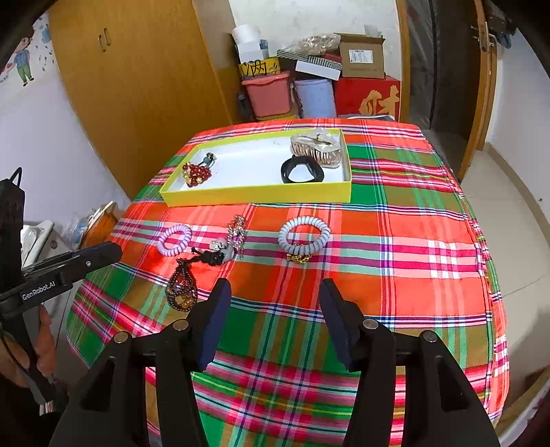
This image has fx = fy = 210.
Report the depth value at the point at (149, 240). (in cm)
That's 28 cm.
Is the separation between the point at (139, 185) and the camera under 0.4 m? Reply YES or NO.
NO.
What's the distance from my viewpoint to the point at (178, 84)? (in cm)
The camera is 60 cm from the point at (178, 84).
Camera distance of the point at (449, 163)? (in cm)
Estimated at 102 cm.
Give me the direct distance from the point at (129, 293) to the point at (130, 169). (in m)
My estimate is 1.00 m.
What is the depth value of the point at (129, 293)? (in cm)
It's roughly 22 cm from the lens.
